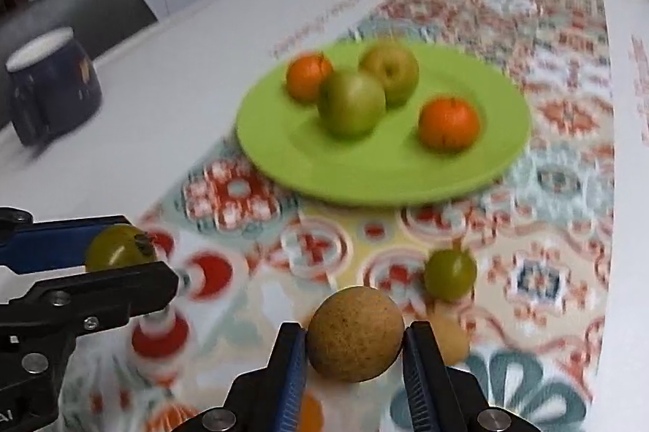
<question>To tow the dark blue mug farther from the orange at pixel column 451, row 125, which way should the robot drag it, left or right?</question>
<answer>Left.</answer>
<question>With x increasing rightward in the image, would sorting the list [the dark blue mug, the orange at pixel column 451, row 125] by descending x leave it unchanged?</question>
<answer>No.</answer>
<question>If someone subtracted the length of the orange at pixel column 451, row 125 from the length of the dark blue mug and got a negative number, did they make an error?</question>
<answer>Yes.</answer>
